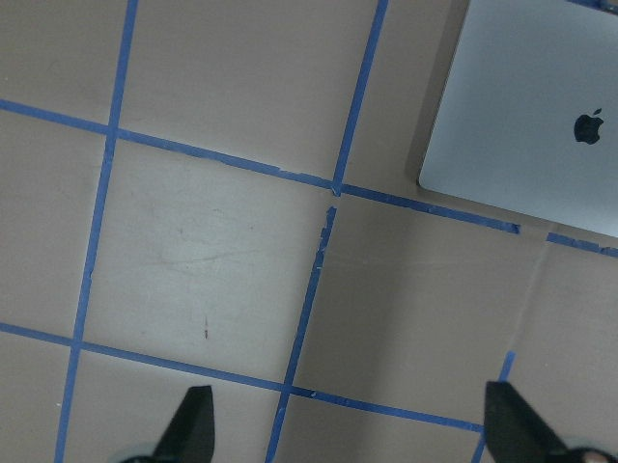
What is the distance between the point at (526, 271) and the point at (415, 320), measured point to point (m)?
0.134 meters
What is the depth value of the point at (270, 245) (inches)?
19.1 inches
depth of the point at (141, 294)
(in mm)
491 millimeters
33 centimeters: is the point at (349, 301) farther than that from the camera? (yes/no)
yes
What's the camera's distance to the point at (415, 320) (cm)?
50.1 centimeters
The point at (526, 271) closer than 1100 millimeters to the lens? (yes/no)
yes
